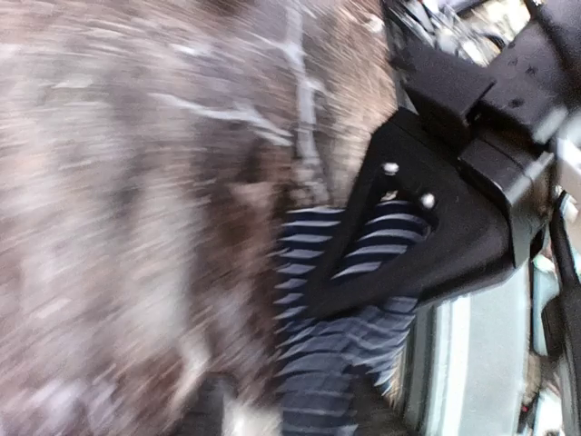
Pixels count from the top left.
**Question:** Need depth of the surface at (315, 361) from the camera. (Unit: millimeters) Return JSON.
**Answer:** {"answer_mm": 116}

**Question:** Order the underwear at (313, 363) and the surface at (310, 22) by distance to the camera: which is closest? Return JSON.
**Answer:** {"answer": "underwear at (313, 363)"}

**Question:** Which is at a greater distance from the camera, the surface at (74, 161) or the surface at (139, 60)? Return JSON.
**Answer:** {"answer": "surface at (139, 60)"}

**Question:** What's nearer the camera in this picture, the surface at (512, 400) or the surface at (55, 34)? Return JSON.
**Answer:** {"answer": "surface at (55, 34)"}

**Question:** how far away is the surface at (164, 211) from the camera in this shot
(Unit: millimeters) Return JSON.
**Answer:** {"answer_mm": 116}

